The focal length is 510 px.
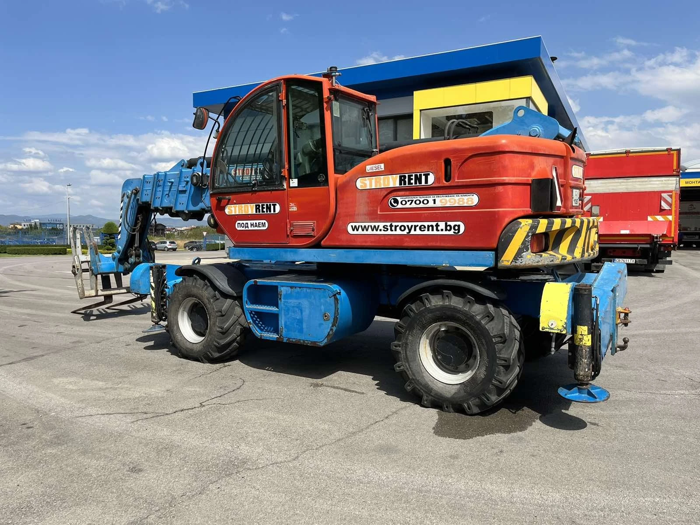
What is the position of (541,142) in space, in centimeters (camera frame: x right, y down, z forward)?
(173, -108, 461)

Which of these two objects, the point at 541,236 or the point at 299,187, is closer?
the point at 541,236

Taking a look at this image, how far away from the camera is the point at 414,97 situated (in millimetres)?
18438

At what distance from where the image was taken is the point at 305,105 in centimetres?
560

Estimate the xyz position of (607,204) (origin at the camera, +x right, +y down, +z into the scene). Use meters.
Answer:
(7.88, -1.77, 15.66)

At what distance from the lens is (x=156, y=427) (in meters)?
4.42

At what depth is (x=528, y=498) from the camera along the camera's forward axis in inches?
127

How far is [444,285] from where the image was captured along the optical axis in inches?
186

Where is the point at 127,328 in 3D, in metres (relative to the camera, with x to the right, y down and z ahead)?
(-3.82, 1.14, 8.80)

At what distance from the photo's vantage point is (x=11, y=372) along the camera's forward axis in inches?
243

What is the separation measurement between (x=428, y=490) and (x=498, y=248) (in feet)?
6.89

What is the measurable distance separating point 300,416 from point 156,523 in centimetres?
179

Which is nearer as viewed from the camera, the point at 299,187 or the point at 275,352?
the point at 299,187

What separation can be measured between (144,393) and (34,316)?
6337 millimetres

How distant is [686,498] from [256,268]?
5014mm

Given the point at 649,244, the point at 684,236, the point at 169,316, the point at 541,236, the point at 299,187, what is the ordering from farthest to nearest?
the point at 684,236 → the point at 649,244 → the point at 169,316 → the point at 299,187 → the point at 541,236

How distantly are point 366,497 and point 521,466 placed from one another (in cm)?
118

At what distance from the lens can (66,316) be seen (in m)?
10.1

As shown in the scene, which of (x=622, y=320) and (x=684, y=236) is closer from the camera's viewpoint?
(x=622, y=320)

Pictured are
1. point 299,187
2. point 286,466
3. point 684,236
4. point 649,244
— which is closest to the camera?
point 286,466

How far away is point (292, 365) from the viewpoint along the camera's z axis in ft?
20.8

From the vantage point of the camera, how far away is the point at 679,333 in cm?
802

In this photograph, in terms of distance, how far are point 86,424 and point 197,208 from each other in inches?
147
